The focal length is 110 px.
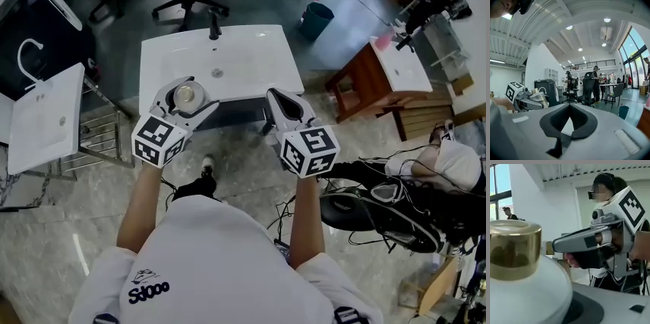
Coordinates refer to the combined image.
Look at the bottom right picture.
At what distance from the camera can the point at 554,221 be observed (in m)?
3.820

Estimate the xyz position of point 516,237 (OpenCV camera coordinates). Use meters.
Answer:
(-0.029, -0.003, 0.058)

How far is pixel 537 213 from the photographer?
3699mm

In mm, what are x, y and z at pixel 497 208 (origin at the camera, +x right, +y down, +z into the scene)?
(-2857, -1485, 3746)

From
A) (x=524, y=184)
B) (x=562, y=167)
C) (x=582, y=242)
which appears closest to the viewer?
(x=582, y=242)

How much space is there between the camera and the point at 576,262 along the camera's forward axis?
0.886ft

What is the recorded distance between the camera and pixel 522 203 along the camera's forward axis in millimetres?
3575

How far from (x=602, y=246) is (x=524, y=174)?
14.361ft

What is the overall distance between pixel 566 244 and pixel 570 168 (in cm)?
353.9

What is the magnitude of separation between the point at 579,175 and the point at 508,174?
9.428ft

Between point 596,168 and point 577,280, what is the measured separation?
10.672 feet

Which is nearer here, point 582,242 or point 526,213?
point 582,242

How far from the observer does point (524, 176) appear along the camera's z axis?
3428 millimetres

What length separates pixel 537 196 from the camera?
362.0 centimetres

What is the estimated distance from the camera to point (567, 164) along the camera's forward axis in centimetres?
272.2

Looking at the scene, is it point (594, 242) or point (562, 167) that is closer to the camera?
point (594, 242)

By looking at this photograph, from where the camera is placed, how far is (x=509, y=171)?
3.296 m
